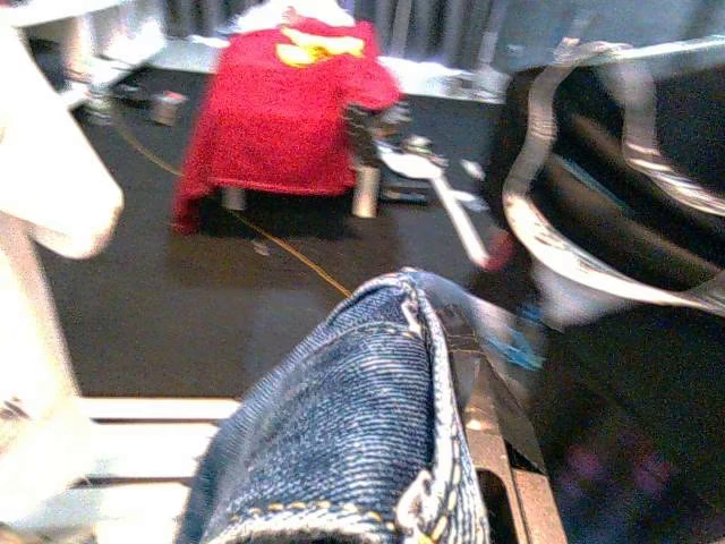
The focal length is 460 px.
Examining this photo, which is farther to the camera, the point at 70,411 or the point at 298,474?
the point at 70,411

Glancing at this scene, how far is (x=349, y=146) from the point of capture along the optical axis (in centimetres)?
122.1

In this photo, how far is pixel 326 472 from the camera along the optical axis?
0.056 metres

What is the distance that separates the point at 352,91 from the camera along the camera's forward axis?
1.204m

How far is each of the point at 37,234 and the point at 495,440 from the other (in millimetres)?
567

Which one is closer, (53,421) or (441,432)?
(441,432)

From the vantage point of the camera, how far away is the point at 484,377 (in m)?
0.074

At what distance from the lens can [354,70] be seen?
1292mm

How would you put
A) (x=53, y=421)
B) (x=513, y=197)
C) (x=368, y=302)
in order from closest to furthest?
(x=368, y=302), (x=513, y=197), (x=53, y=421)

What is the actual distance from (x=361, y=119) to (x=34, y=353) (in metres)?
0.905

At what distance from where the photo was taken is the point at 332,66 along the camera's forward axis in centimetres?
126.7

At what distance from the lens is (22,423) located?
22.18 inches

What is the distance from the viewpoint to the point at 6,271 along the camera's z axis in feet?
1.634

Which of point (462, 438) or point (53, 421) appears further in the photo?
point (53, 421)

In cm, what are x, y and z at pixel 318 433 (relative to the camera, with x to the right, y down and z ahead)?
(-0.6, 2.2, 6.1)

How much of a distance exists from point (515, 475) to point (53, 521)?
37.15 inches

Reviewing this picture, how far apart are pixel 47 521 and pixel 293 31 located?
4.457ft

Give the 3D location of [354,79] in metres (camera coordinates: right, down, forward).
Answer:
(-0.023, -0.509, 1.251)

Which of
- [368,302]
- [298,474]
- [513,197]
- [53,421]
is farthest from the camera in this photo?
[53,421]

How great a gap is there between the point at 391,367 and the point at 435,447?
0.041 ft

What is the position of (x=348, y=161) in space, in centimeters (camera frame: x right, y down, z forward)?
(-3.9, -29.2, 128.0)

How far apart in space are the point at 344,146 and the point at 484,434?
1223 mm

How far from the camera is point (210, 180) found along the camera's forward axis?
4.049ft
